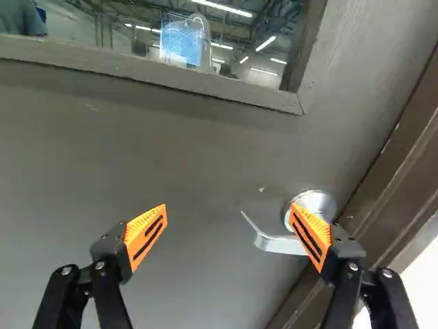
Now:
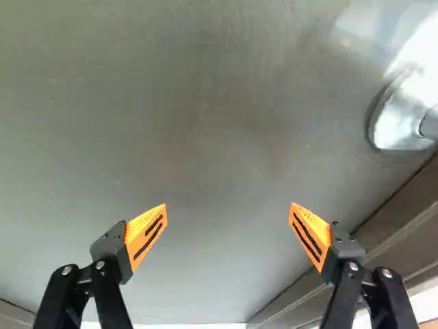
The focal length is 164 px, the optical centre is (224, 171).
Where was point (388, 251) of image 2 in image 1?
[316, 297]
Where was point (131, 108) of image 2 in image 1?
hidden
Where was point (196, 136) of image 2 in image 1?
[189, 225]
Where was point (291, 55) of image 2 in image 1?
[236, 194]
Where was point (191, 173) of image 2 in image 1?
[183, 244]
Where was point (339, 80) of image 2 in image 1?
[261, 202]
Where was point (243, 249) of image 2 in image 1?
[218, 297]
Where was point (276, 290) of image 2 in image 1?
out of view
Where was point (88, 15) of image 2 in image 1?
[144, 179]
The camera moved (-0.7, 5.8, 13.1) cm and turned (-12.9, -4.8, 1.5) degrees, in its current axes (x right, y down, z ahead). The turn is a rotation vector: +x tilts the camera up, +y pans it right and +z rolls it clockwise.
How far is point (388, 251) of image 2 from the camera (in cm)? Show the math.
Match in image 1: (316, 297)
Lens distortion: too large to triangulate
Depth ≈ 21.3 cm
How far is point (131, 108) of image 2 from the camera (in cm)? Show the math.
Match in image 1: hidden, so can't triangulate
Depth ≈ 13.0 cm
